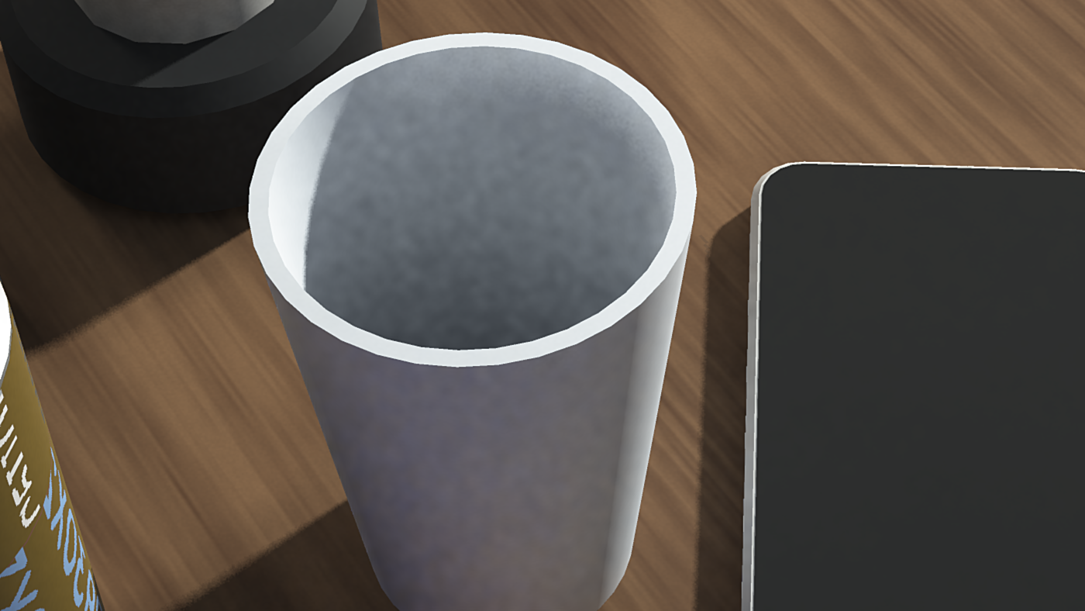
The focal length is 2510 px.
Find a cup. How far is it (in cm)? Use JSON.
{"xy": [476, 254], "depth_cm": 42.6}
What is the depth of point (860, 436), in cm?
44.7
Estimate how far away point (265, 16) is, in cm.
48.2
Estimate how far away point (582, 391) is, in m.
0.37
